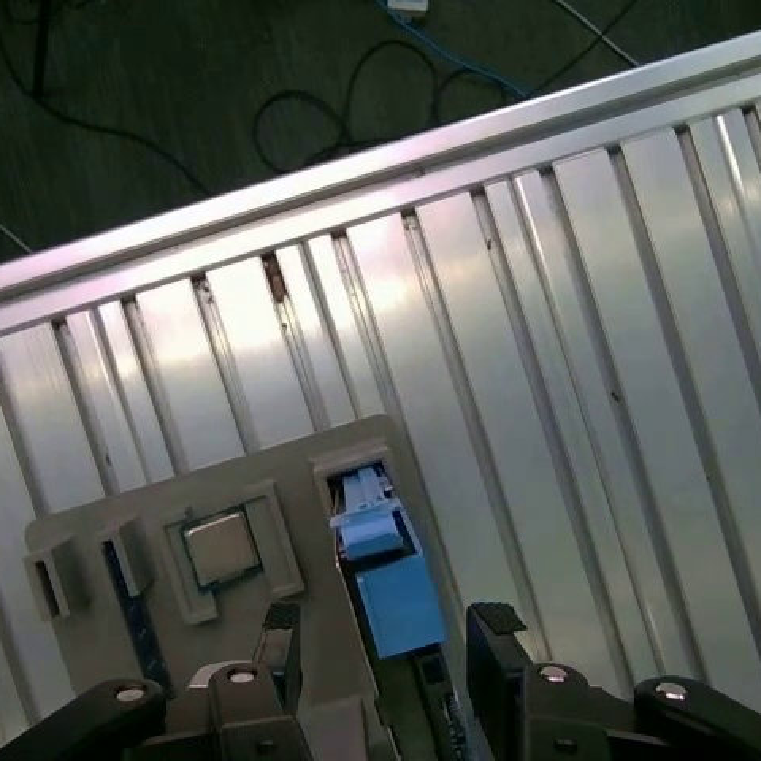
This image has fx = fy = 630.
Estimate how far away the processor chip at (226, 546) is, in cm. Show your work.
Real size ≈ 3.2 cm
Endpoints: (191, 558), (251, 538)
Size in the image = √((251 − 191)² + (558 − 538)²) = 63 px
Depth = focal length × real size / size in the image = 630 × 3.2 / 63 = 32.0 cm
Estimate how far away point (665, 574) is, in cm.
34.8
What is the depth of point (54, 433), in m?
0.343
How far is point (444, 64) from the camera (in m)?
1.176
